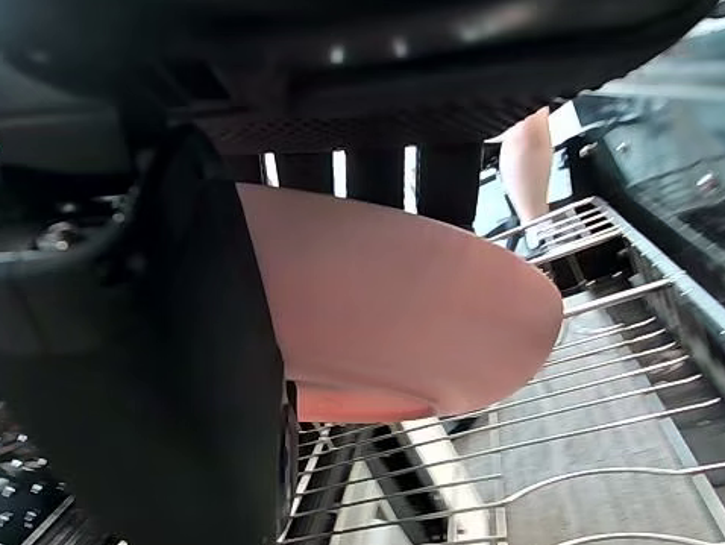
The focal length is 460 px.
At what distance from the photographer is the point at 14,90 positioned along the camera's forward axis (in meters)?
0.047

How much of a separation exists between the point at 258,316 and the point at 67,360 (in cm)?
2.7

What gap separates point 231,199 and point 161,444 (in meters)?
0.033

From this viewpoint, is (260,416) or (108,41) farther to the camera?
(260,416)

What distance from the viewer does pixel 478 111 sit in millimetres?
66

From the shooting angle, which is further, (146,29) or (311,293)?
(311,293)

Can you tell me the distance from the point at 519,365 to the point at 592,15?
72mm

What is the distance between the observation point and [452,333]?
0.092 meters

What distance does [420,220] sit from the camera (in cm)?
8.3

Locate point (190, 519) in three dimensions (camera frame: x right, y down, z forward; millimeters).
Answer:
(-23, 34, 61)

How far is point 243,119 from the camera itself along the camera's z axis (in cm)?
6.4

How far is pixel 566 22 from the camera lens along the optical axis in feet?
0.158

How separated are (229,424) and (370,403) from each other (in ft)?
0.150

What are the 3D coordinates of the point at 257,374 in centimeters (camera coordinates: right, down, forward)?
(-1.6, 1.5, 6.7)

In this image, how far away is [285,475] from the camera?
7.7 cm

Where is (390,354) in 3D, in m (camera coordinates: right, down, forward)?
(0.005, 0.016, 0.090)

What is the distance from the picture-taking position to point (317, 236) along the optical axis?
0.255 ft

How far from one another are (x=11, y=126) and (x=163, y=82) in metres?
0.016

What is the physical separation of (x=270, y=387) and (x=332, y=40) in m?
0.049

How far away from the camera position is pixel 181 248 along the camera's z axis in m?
0.050
